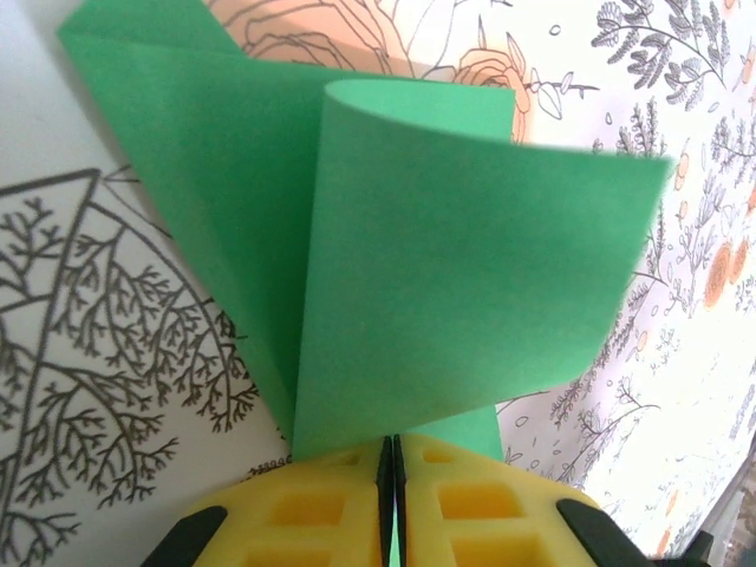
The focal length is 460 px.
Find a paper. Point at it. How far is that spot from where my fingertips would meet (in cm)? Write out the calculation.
Where the fingertips would meet: pixel (390, 452), depth ≈ 9.4 cm
Paper: pixel (474, 256), depth ≈ 6.2 cm
Ahead = object depth − fingertip depth = 6.2 − 9.4 = -3.2 cm
Right of the fingertips ≈ 1.1 cm
Down from the fingertips ≈ -3.8 cm
Straight-line distance = √(ahead² + right² + down²) = √((-3.2)² + 1.1² + (-3.8)²) = 5.1 cm
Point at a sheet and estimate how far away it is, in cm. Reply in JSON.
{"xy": [650, 430], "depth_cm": 22.7}
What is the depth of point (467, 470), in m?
0.07
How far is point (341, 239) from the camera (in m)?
0.06
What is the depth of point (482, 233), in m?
0.06
